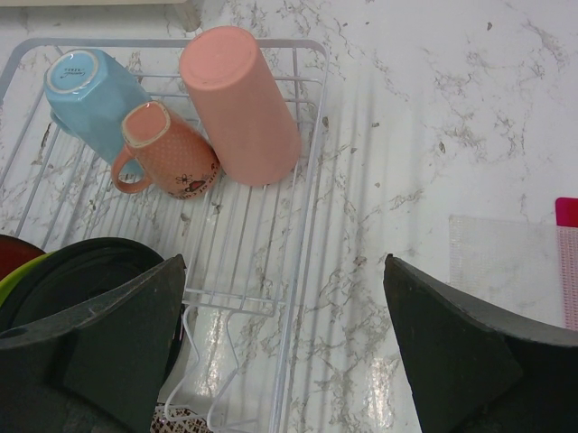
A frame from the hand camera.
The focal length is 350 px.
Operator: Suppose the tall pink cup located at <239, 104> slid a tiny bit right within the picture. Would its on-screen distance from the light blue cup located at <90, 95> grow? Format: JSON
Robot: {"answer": "yes"}
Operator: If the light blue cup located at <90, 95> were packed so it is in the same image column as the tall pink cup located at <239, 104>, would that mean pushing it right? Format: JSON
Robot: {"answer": "yes"}
